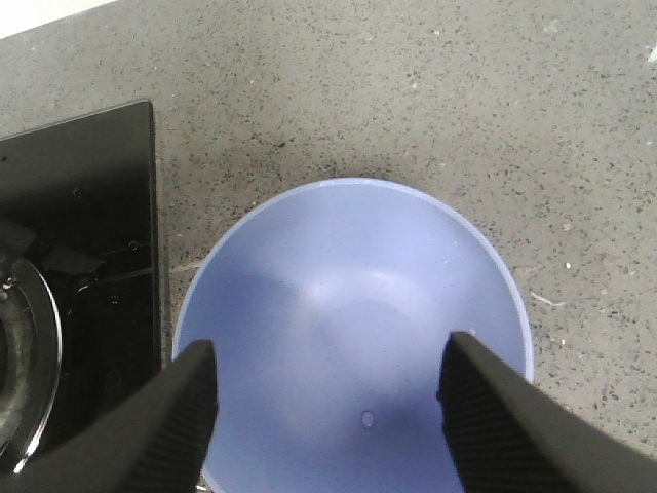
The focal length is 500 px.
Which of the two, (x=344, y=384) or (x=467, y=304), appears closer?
(x=467, y=304)

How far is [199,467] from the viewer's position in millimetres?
98

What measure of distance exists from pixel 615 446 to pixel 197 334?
196mm

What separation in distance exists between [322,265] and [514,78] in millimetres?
165

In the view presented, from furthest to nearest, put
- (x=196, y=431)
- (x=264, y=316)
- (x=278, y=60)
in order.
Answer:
(x=278, y=60) > (x=264, y=316) > (x=196, y=431)

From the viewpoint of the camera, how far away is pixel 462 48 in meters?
0.326

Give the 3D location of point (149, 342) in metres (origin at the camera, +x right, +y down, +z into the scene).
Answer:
(-0.109, 0.063, 0.300)

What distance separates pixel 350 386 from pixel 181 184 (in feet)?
0.583

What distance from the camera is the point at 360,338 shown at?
273 mm

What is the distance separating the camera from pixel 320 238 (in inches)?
10.49

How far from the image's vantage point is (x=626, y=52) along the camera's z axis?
30.0 centimetres

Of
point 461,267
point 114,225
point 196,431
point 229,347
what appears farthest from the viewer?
point 114,225

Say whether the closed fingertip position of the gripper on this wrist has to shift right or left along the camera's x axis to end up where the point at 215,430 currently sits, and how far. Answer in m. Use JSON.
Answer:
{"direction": "left", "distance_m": 0.026}

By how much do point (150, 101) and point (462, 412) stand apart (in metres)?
0.338

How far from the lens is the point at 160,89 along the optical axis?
14.74 inches

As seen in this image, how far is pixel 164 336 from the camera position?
0.305 metres

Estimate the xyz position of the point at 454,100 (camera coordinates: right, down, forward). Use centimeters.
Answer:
(7.6, -8.5, 31.4)

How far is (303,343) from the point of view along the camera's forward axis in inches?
10.91

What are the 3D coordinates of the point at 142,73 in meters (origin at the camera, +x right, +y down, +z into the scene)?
(-0.144, -0.123, 0.384)

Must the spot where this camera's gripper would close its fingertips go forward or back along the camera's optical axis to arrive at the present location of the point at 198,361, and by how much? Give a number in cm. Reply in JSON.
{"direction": "back", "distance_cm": 1.8}

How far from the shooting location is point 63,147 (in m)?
0.367

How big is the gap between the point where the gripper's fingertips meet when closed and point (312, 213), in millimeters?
140

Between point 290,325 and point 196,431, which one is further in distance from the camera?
point 290,325

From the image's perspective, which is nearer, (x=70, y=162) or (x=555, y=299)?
(x=555, y=299)

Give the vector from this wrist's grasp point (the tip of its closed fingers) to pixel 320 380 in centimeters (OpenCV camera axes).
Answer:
(-0.7, 4.5, 15.2)

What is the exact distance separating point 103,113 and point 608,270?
0.345 metres
